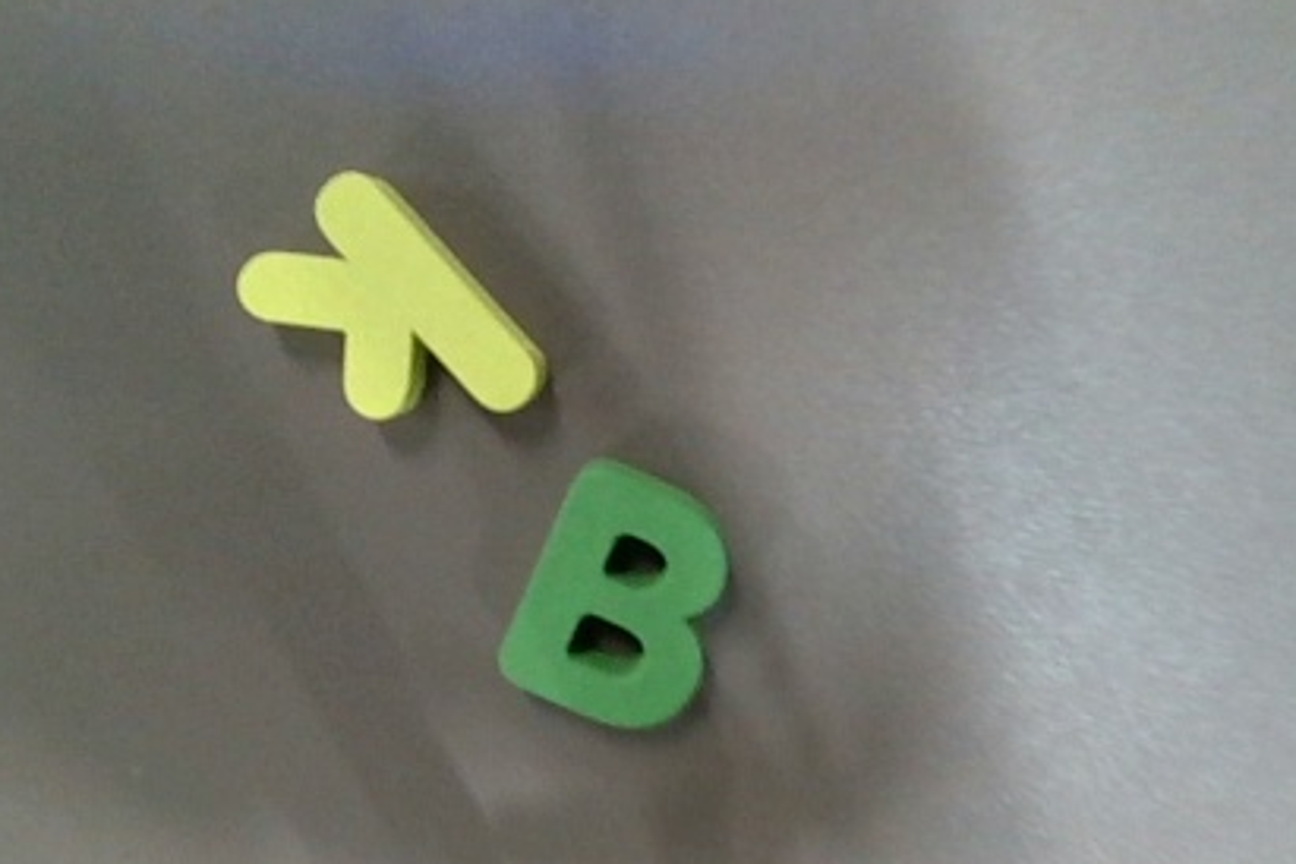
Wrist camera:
How far off is the small green foam letter located at <603, 644> from whoever took this picture in centimeters?
16.2 cm.
Edge to edge, how wide is the small green foam letter located at <603, 644> in centimeters?
2.1 cm.
How much does the small green foam letter located at <603, 644> measure along its longest side in centimeters?
3.1 cm.
